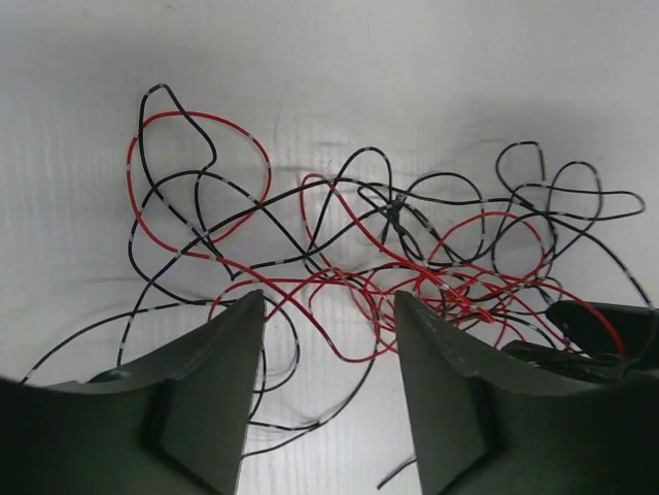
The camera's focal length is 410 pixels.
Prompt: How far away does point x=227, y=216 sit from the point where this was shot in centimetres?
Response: 17.6

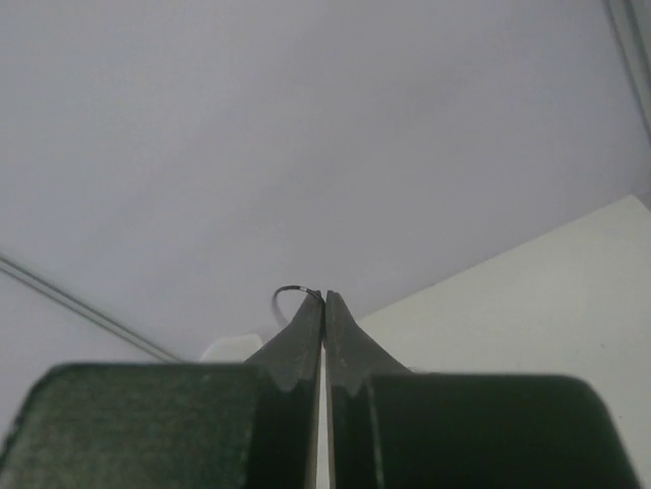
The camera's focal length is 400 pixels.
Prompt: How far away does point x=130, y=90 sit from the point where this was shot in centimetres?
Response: 63.8

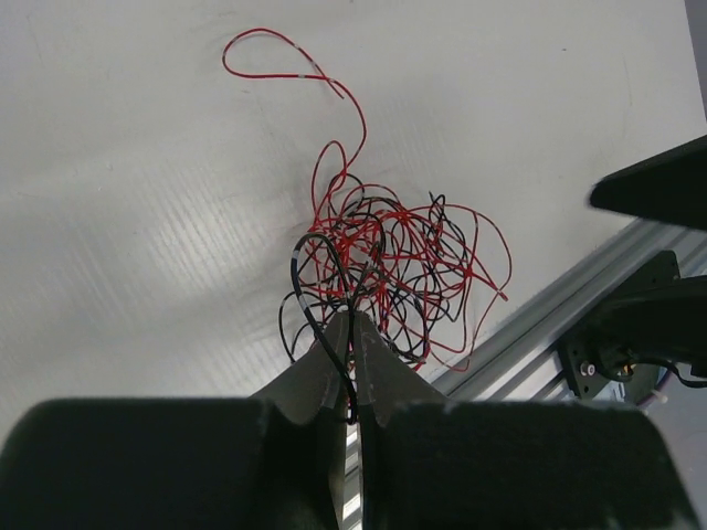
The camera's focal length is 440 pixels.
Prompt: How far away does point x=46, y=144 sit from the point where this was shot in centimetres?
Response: 21.2

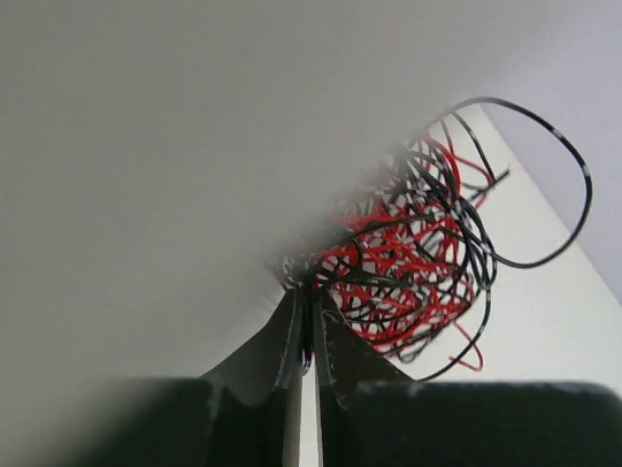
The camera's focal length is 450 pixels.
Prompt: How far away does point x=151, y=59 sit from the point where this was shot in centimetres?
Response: 15.5

